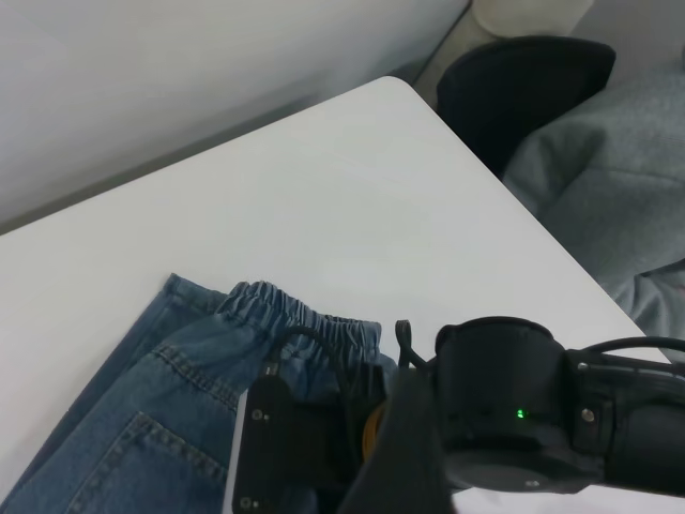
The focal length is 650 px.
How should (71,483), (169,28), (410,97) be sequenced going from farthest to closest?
(410,97) > (169,28) > (71,483)

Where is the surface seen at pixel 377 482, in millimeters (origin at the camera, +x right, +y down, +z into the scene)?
(4, 30, 90)

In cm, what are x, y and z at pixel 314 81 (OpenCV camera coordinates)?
(-4.4, -22.6, 81.3)

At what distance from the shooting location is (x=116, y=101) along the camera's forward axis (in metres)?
0.58

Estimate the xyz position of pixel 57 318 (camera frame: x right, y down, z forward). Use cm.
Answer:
(-20.7, 3.8, 46.9)

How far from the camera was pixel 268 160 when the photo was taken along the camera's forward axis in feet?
2.09

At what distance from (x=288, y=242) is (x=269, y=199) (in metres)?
0.05

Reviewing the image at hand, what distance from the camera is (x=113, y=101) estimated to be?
1.910 feet

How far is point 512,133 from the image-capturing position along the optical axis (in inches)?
42.51

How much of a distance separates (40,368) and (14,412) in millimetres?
34

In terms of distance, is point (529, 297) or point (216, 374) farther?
point (529, 297)

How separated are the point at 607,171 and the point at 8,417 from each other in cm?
72.4

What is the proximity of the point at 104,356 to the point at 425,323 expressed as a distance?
0.27m

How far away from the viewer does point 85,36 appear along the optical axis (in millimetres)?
498

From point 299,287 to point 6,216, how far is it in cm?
28.3

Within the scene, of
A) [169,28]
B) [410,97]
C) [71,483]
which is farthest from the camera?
[410,97]

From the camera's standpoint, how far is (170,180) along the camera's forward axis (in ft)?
1.90

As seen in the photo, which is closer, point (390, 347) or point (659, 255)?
point (390, 347)

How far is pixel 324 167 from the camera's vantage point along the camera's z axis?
66.2cm

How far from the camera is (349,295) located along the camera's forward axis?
0.58 meters

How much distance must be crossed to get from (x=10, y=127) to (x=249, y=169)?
0.20m

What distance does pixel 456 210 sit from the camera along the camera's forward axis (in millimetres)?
702

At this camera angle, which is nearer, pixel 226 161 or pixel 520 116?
pixel 226 161
